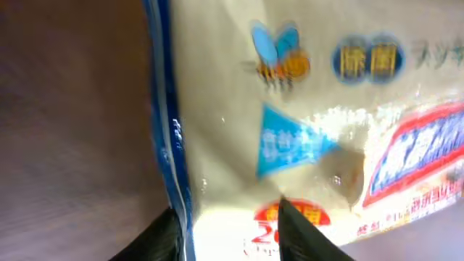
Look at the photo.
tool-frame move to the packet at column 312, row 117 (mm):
38 right, then 30 up, then 31 forward
